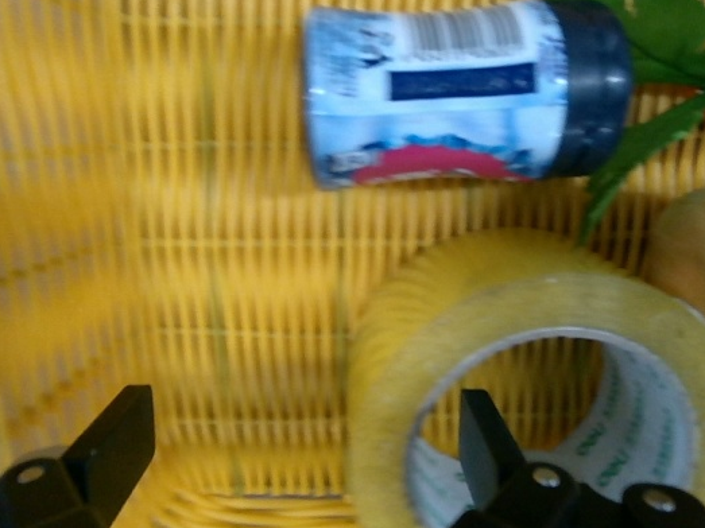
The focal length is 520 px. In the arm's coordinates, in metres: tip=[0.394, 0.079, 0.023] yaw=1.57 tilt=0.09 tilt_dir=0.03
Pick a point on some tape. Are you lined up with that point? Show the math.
Tape: at (667, 420)
Spot straight below the gripper: (314, 360)
Error right in the image ≈ 0.105 m
Error up in the image ≈ 0.000 m
Image right, in the arm's axes = (cos(yaw), sin(yaw)) = (cos(1.57), sin(1.57)) = (0.001, 1.000)
Image up, in the arm's axes = (-sin(yaw), cos(yaw)) = (-1.000, 0.001)
Move = error right · image right + error up · image up = 0.105 · (0.001, 1.000) + 0.000 · (-1.000, 0.001) = (0.000, 0.105) m
Target = tip + move = (0.394, 0.079) + (0.000, 0.105) = (0.394, 0.184) m
Length of the move = √(0.000² + 0.105²) = 0.105 m
Lined up (within 0.02 m)? 0.105 ≥ 0.02, so no
